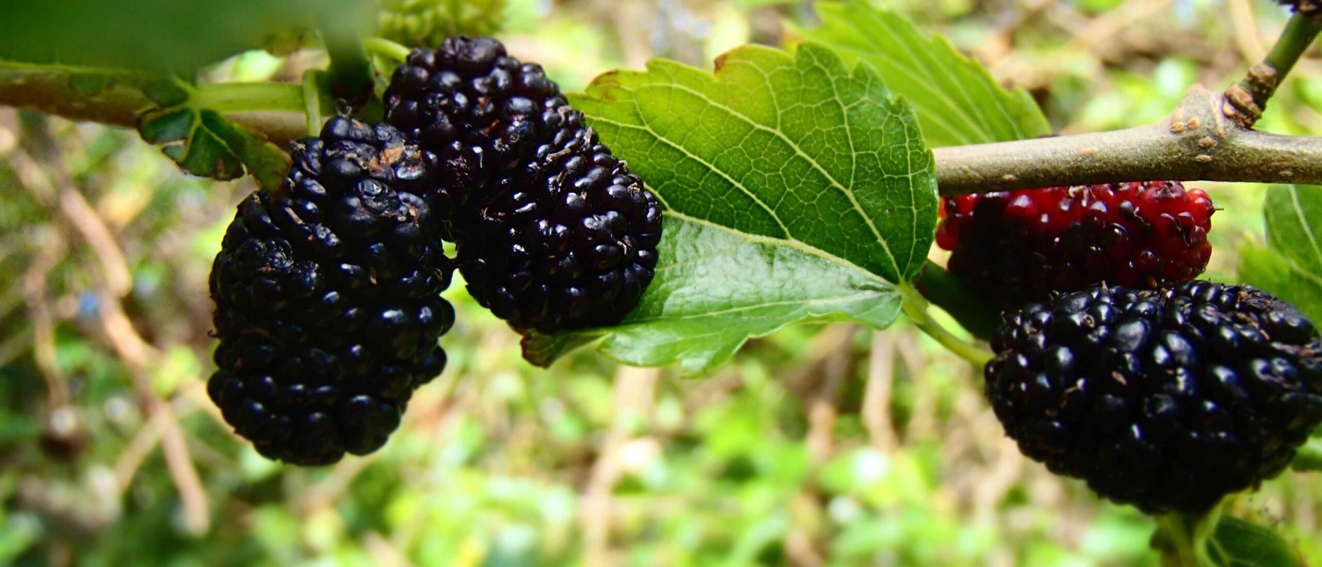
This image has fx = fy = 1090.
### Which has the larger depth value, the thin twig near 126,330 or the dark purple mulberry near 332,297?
thin twig

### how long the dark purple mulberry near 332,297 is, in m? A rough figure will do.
0.02

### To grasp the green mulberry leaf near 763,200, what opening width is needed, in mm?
22

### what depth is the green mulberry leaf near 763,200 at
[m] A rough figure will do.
0.08

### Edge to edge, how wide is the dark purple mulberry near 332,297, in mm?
16

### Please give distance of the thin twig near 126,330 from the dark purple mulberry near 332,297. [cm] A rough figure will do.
19

